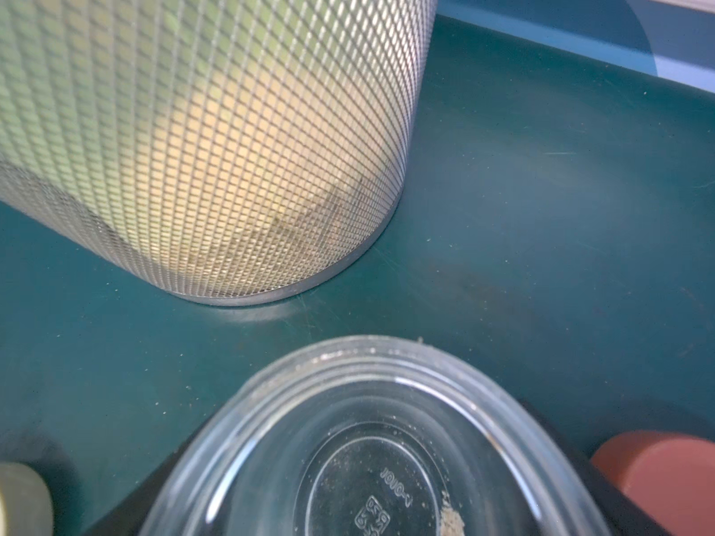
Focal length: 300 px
Of the spot at (276, 332) and the spot at (107, 226), the more distant from the viewpoint is the spot at (276, 332).
The distance between the lens and the spot at (695, 204) is 20.0 cm.
The range from the camera to the spot at (317, 196) is 12.5 cm.
The photo places the spot at (701, 283) at a depth of 17.5 cm.
The spot at (212, 347) lies at roughly 17.3 cm from the camera.
In camera coordinates, the spot at (680, 430) has a depth of 14.4 cm.
